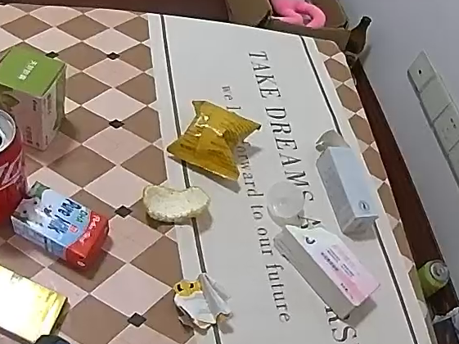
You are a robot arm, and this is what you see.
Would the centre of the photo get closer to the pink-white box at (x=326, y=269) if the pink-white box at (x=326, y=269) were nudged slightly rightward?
no
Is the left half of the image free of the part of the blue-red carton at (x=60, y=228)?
no
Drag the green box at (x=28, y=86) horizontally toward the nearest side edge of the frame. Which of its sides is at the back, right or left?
right
